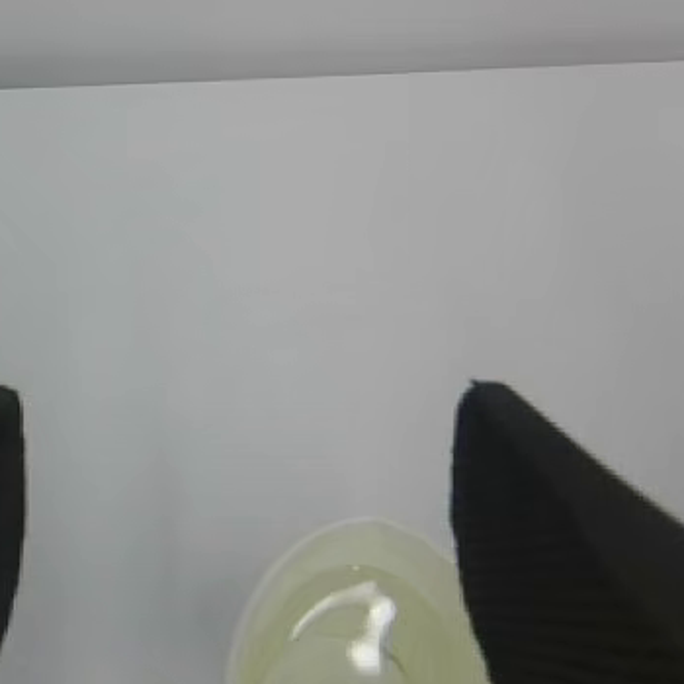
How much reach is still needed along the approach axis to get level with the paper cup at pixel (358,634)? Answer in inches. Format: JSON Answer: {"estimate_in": 5.1}
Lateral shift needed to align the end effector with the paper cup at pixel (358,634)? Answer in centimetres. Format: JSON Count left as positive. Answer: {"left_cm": -3.9}
